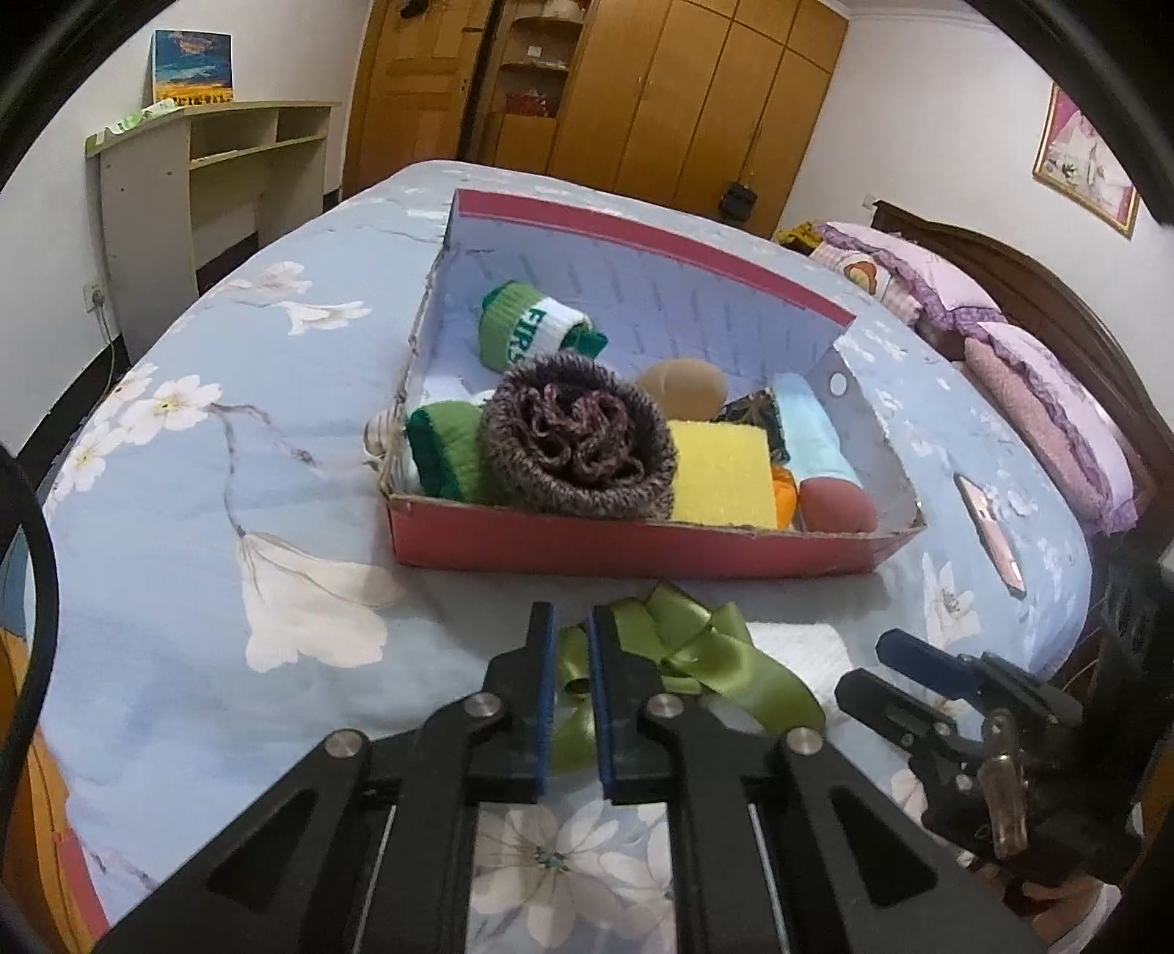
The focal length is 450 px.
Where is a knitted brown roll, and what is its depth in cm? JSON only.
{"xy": [577, 442], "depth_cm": 12.6}
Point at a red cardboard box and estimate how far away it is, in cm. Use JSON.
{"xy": [662, 293], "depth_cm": 25.3}
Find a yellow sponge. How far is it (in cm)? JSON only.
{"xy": [723, 485], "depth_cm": 18.0}
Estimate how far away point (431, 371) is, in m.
0.229
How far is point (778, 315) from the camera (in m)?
0.262
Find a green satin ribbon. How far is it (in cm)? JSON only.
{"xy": [703, 650], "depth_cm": 13.9}
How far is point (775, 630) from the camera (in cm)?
17.6
